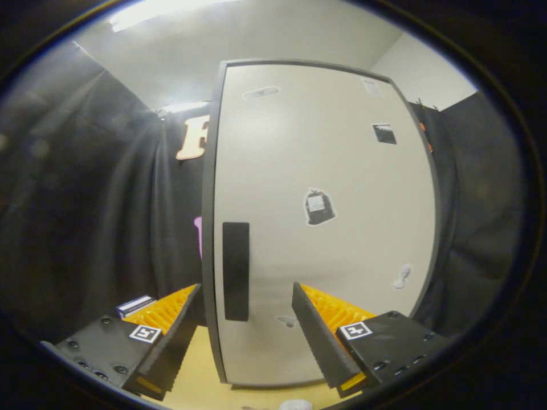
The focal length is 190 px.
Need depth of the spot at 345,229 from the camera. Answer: 19.6 cm
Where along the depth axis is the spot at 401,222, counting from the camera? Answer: 19.7 cm
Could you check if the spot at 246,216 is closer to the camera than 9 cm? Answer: no
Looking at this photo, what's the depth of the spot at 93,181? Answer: 44.8 cm
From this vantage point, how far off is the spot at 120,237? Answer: 57.1 cm
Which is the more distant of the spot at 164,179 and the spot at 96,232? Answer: the spot at 164,179
